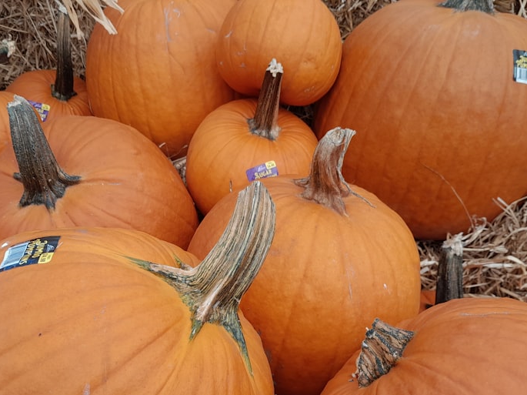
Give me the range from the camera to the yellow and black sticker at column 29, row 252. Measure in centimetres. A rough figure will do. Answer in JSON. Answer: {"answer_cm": 66}
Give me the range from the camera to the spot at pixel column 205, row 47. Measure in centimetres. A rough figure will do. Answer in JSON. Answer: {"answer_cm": 118}
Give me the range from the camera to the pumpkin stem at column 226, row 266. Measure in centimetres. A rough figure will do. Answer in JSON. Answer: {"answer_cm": 65}
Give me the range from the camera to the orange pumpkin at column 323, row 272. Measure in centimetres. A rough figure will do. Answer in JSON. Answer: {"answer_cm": 83}
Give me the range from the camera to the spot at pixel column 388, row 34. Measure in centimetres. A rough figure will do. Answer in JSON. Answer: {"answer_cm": 112}
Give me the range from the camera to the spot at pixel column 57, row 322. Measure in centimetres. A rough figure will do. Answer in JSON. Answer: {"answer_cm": 61}
